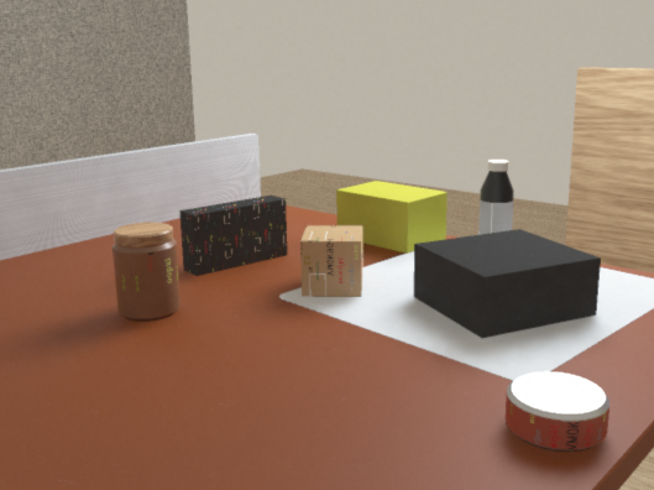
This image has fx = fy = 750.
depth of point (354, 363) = 791 millimeters
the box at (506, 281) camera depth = 840 millimeters
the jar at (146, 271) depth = 894 millimeters
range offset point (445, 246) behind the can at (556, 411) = 333 millimeters
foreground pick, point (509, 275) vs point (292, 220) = Point (509, 275)
